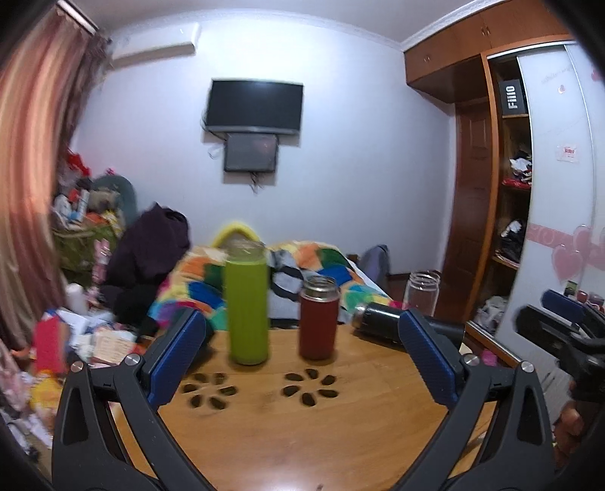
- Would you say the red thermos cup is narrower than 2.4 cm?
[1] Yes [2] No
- [2] No
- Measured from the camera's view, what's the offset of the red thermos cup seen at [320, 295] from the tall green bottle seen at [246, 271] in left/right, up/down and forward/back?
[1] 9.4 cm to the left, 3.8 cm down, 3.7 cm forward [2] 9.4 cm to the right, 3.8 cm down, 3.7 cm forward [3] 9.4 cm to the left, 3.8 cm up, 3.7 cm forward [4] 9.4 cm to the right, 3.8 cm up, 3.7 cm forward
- [2] 9.4 cm to the right, 3.8 cm down, 3.7 cm forward
